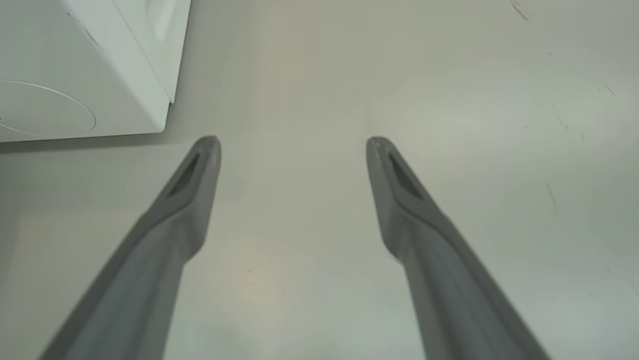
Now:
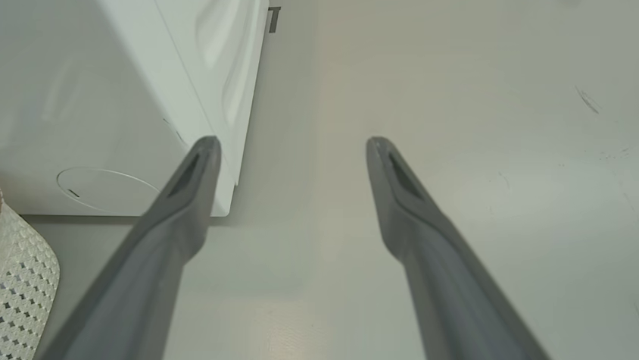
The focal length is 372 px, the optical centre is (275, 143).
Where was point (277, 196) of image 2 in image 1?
[216, 114]
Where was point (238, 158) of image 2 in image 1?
[172, 75]
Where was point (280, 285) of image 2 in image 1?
[219, 195]
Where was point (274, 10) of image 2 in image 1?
out of view
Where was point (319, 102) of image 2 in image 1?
[258, 20]
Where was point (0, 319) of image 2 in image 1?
out of view
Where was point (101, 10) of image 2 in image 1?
out of view
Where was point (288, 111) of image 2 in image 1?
[227, 31]
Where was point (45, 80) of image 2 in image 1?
out of view
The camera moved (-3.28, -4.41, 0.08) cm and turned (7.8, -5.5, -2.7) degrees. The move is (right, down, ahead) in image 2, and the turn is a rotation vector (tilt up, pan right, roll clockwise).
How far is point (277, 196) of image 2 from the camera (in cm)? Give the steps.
Same point in image 1: (216, 114)
Lens distortion: small
With the camera's turn undone = (216, 114) rotated by (-7.8, 5.5, 2.7) degrees = (253, 163)
Disparity in y = 163 - 196 = -33 px
Pixels from centre = 163 - 143 = 20 px
Depth = (focal length * move down - pixels from centre * move ahead) / disparity = (372 * (-4.41) - 20 * 0.08) / (-33) = (-1640.52 - 1.6) / (-33) = -1642.12 / (-33) = 49.8 cm
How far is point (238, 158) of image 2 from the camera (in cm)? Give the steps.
Same point in image 1: (172, 75)
Lens distortion: small
With the camera's turn undone = (172, 75) rotated by (-7.8, 5.5, 2.7) degrees = (213, 124)
Disparity in y = 124 - 158 = -34 px
Pixels from centre = 124 - 143 = -19 px
Depth = (focal length * move down - pixels from centre * move ahead) / disparity = (372 * (-4.41) - (-19) * 0.08) / (-34) = (-1640.52 - (-1.52)) / (-34) = -1639 / (-34) = 48.2 cm
